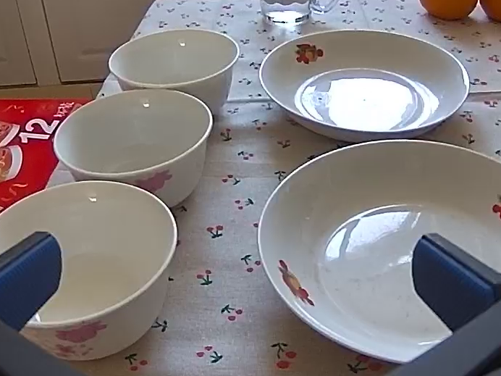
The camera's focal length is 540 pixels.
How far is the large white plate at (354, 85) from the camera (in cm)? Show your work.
Actual size: about 17.8 cm
Edges: (262, 85), (468, 85)
Size in the image = 468 - 262 = 206 px
Distance = focal length * actual size / size in the image = 540 * 17.8 / 206 = 46.7 cm
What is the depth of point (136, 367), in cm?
25.2
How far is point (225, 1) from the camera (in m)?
0.72
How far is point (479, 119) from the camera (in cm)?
43.7
